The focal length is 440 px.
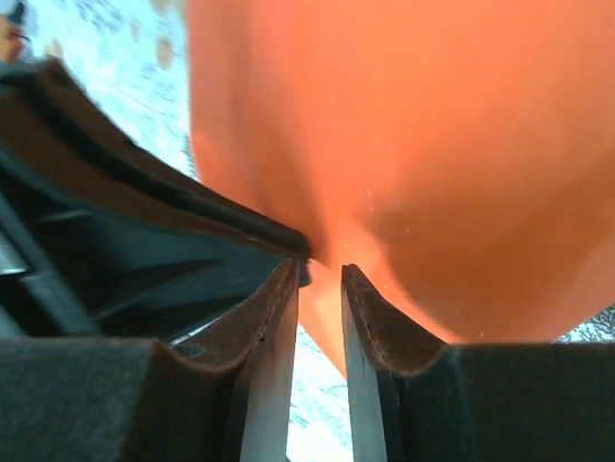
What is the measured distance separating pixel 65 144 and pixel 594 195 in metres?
0.157

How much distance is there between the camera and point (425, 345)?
79 millimetres

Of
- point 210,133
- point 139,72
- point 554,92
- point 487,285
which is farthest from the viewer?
point 139,72

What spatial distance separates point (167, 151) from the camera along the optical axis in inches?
12.28

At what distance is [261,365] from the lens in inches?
3.32

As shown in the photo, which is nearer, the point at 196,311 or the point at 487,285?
the point at 487,285

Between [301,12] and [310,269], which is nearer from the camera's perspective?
[301,12]

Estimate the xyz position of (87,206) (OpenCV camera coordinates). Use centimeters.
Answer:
(-6.7, -0.7, 13.7)

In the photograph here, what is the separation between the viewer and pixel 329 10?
0.527 feet

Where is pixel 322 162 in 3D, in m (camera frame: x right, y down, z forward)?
(0.006, -0.028, 0.179)

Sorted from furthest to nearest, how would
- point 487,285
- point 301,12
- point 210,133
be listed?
point 210,133 > point 301,12 > point 487,285

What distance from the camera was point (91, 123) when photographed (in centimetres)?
15.5

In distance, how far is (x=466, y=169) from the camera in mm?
136

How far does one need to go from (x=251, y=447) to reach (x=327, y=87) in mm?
132

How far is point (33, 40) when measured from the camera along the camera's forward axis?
1.646 feet

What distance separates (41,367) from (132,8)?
32.5cm

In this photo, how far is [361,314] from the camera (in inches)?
3.88

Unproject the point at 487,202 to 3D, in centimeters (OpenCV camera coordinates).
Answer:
(5.5, -0.9, 13.4)

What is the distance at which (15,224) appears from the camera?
13.0 cm

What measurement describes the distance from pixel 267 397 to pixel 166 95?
0.813 feet

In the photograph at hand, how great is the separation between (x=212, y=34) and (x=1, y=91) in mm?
109

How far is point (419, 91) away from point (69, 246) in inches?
4.97

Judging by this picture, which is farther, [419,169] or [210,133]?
[210,133]
